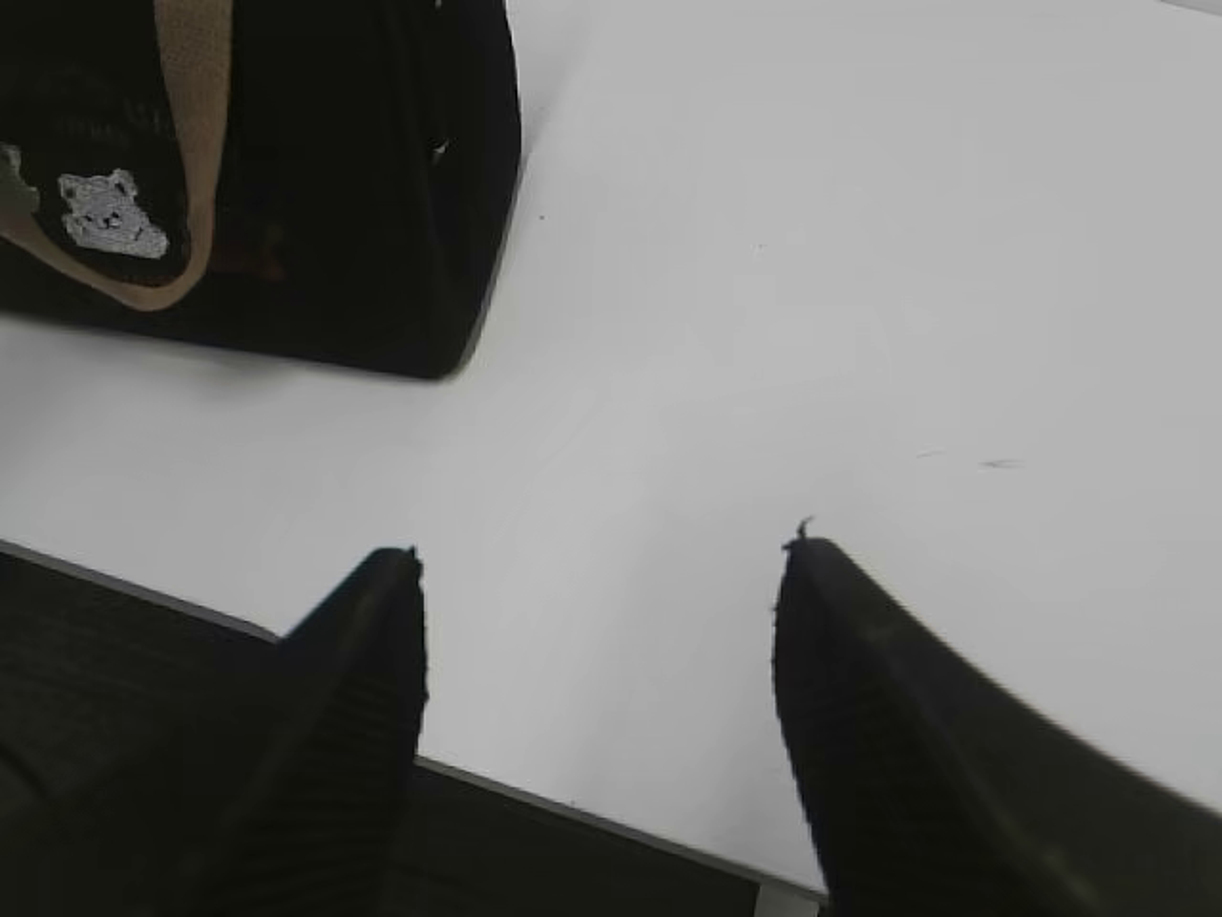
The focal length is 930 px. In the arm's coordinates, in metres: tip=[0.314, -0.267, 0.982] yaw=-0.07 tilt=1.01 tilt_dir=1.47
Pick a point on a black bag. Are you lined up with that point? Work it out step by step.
Black bag: at (273, 176)
Where the gripper would land if lowered straight down: (569, 875)
Offset right in the picture ~ -0.103 m
Offset up in the picture ~ 0.203 m
Picture right, in the arm's axes = (cos(yaw), sin(yaw)) = (cos(-0.07), sin(-0.07)) = (0.998, -0.070)
Picture up, in the arm's axes = (-sin(yaw), cos(yaw)) = (0.070, 0.998)
Move = offset right * picture right + offset up * picture up = -0.103 * (0.998, -0.070) + 0.203 * (0.070, 0.998) = (-0.089, 0.210) m
Goal = tip + move = (0.314, -0.267) + (-0.089, 0.210) = (0.225, -0.057) m
Distance to move = sqrt((-0.089)**2 + 0.210**2) = 0.228 m
Lined up (within 0.02 m)? 0.228 >= 0.02, so no
